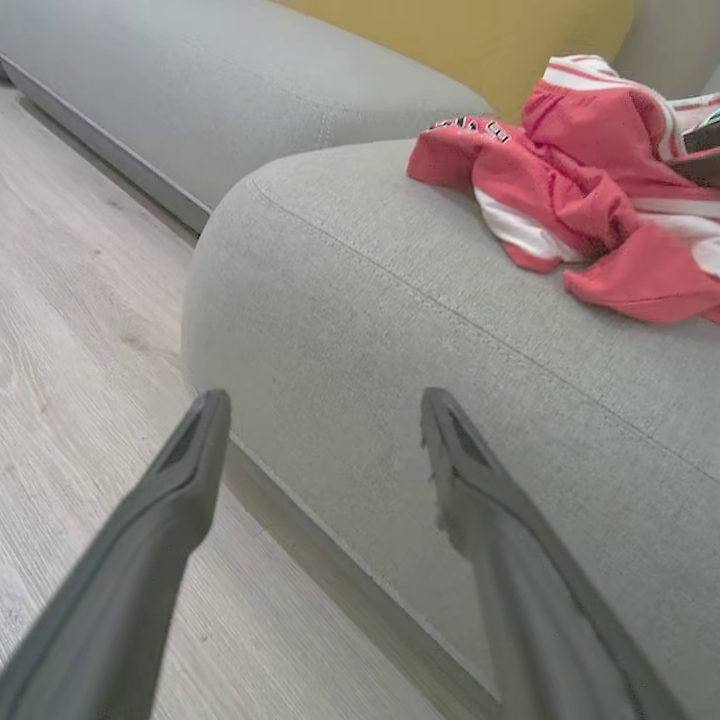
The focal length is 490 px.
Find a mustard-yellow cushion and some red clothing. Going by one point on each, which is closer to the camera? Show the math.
Mustard-yellow cushion: pixel (489, 43), depth ≈ 98.5 cm
Red clothing: pixel (583, 193), depth ≈ 29.9 cm
Compare the depths: 29.9 < 98.5
Closer to the camera: red clothing
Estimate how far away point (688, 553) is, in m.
0.24
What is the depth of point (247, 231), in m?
0.38
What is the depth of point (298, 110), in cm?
66.4
